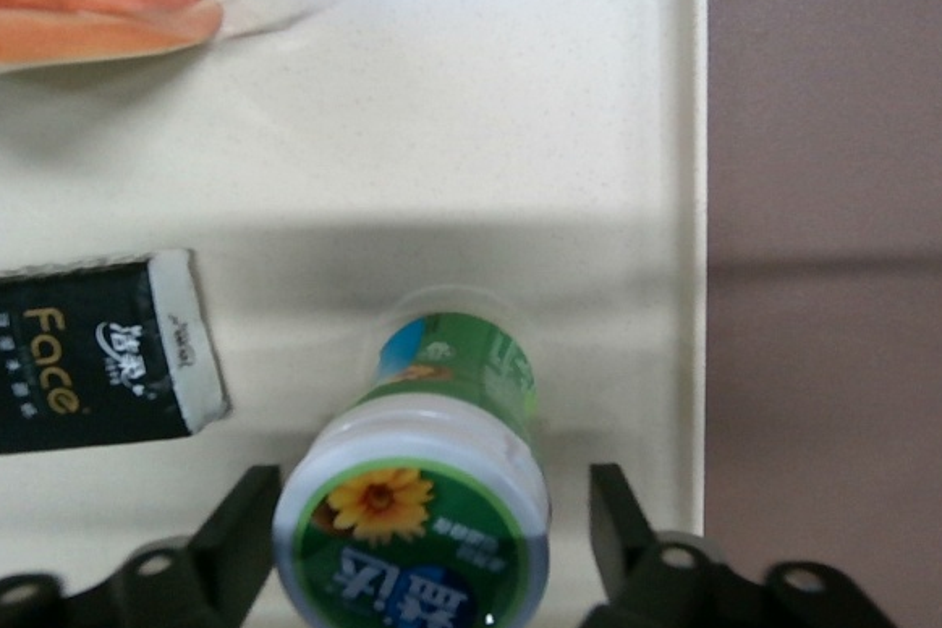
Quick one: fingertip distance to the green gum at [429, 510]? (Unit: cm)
4.0 centimetres
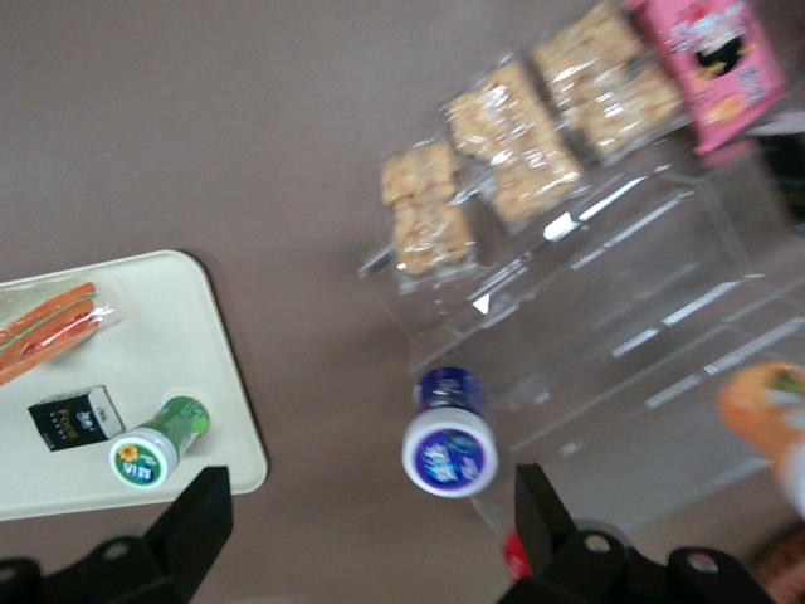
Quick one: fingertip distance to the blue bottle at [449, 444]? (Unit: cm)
14.2 centimetres
